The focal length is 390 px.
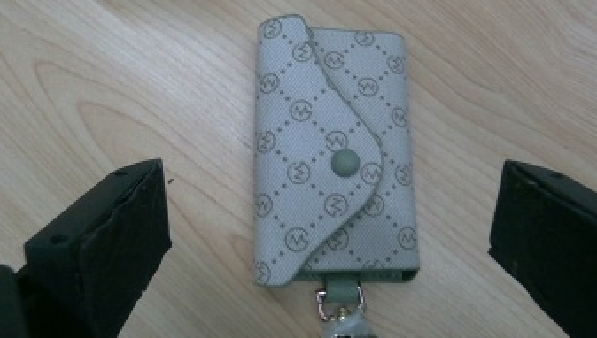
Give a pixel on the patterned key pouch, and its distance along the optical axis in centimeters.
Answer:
[332,153], 14.3 centimeters

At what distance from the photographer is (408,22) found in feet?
0.605

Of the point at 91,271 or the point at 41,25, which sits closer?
the point at 91,271

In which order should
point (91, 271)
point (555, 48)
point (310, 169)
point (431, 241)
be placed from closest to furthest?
point (91, 271), point (310, 169), point (431, 241), point (555, 48)

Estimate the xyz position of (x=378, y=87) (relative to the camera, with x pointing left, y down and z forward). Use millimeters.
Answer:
(-33, -34, 158)

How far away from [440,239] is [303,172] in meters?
0.070

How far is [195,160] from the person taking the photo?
0.540 ft

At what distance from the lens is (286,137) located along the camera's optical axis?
0.144 metres

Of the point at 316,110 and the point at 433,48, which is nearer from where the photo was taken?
the point at 316,110

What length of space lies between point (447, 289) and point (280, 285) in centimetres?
7.5

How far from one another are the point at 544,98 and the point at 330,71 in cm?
10.9

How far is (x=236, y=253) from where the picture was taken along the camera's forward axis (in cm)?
15.8

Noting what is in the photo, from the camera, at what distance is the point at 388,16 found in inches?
7.25

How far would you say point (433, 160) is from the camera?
17.3 centimetres

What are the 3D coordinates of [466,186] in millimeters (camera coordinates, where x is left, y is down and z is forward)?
(-75, 8, 172)

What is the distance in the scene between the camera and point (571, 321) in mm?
72

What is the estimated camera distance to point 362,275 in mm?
152

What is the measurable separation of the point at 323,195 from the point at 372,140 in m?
0.028
